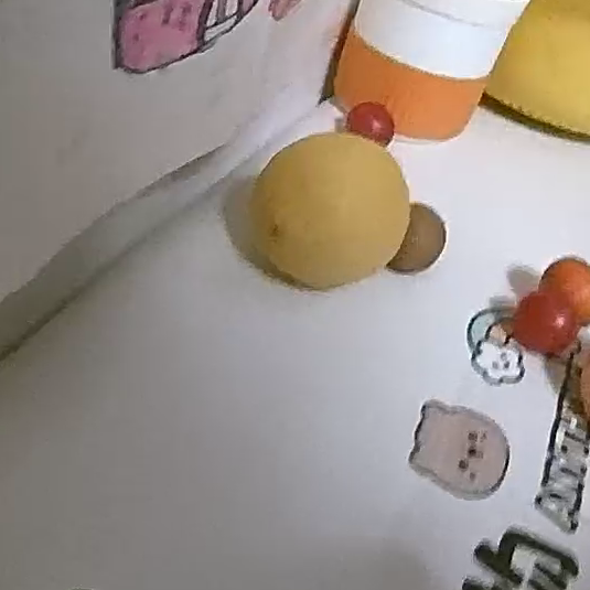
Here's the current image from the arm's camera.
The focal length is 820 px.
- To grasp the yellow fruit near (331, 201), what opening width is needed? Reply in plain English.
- Looks like 5.8 cm.
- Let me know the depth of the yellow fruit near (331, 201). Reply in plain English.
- Estimated at 27.5 cm.
